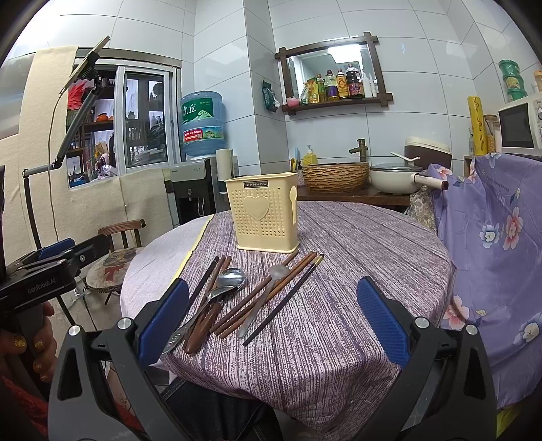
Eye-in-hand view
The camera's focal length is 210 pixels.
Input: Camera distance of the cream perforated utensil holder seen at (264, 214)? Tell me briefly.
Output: Around 16.1 inches.
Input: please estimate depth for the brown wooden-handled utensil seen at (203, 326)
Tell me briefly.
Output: Approximately 8.5 inches.
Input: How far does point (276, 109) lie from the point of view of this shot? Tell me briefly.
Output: It's roughly 47.0 inches from the lens.
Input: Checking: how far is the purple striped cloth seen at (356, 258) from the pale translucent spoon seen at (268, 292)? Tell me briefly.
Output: Roughly 7.0 inches in a straight line.
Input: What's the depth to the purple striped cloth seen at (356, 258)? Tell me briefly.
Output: Its depth is about 14.1 inches.
